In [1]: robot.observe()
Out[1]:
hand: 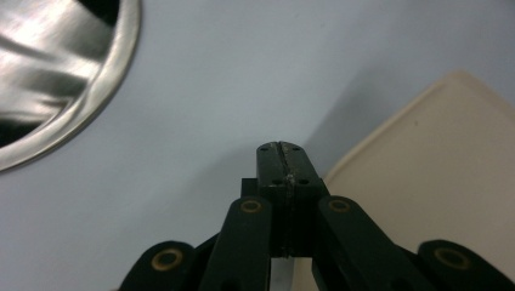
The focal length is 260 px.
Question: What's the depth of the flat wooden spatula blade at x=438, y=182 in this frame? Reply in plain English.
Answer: The flat wooden spatula blade at x=438, y=182 sits about 4.3 in away.

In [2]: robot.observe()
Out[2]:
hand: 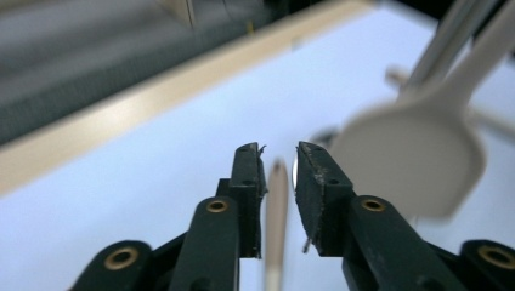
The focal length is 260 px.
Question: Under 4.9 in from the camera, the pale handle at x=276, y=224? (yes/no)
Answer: no

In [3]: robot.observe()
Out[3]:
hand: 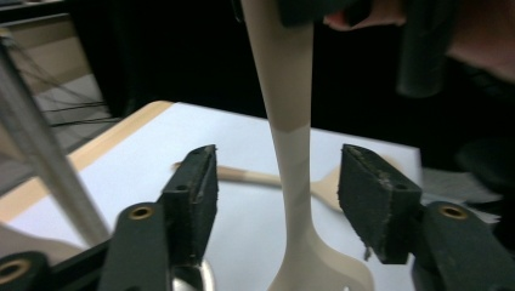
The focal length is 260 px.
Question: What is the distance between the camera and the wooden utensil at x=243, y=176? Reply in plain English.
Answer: 15.6 in.

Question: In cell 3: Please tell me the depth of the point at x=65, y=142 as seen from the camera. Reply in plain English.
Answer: 65.1 in from the camera.

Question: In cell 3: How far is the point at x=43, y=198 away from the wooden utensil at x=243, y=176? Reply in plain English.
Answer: ~11.5 in

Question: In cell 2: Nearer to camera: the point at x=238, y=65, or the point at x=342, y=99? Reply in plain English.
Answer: The point at x=342, y=99 is nearer the lens.

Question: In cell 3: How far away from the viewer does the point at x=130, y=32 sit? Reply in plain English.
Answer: 50.6 in or so.

